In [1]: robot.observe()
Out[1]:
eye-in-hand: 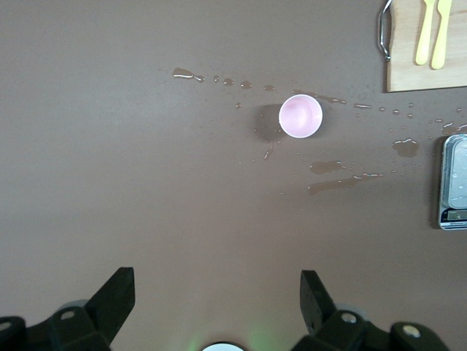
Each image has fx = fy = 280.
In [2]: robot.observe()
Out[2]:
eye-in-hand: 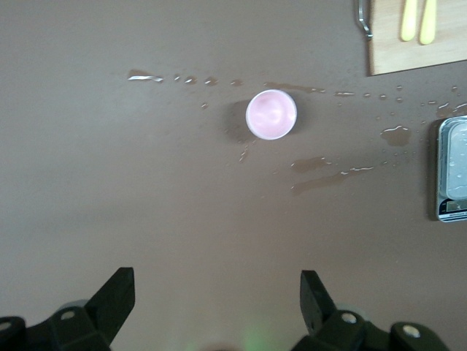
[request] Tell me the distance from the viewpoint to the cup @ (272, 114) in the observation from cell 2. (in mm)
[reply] 490 mm
